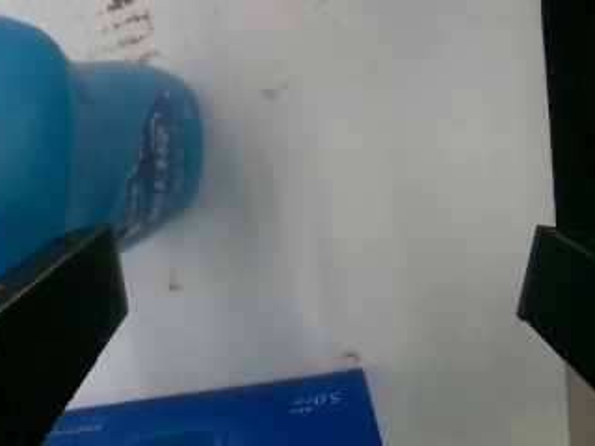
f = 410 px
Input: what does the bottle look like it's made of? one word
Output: plastic
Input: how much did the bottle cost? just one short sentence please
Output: i can't tell what it cost from the photo.
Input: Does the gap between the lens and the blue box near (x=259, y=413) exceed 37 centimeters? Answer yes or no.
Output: no
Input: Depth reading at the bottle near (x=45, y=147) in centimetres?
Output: 10.0
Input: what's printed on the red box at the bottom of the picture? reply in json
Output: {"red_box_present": false, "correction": "the box at the bottom is blue, not red", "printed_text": "5.0 and some small characters, upside down"}
